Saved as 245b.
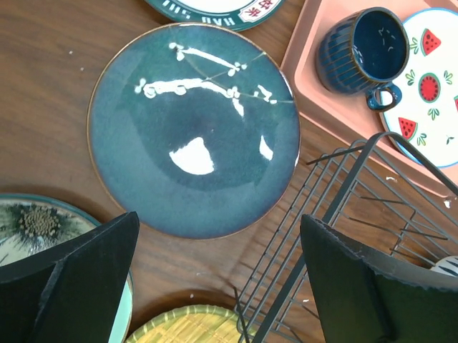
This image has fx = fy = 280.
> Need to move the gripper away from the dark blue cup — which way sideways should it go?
Left.
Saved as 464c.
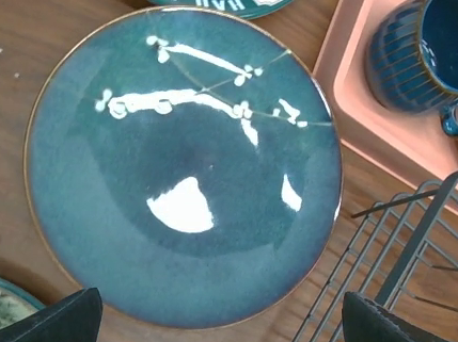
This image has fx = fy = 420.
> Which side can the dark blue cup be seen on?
Right.
